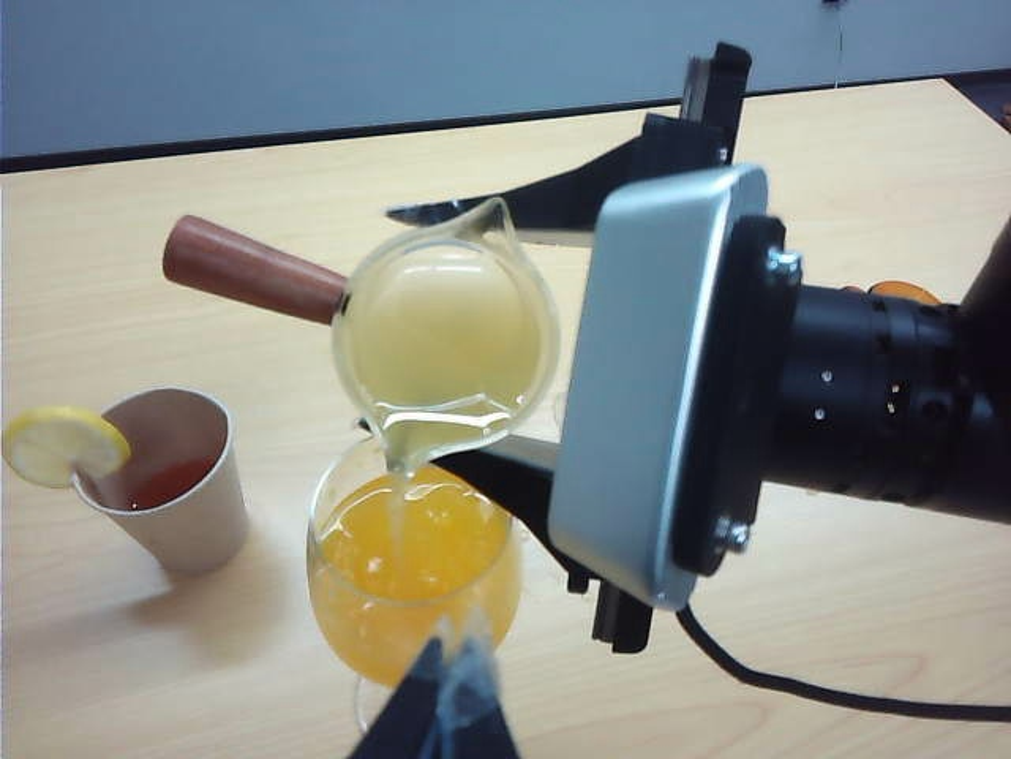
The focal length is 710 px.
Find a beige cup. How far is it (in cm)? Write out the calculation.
Pixel: (177, 427)
Opposite edges: (104, 412), (247, 531)
Size in pixels = √((247 - 104)² + (531 - 412)²) = 186 px
Actual size ≈ 10.2 cm
Depth = focal length · actual size / size in pixels = 710 · 10.2 / 186 = 38.9 cm
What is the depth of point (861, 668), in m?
0.410
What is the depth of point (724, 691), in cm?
39.6
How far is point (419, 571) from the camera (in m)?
0.238
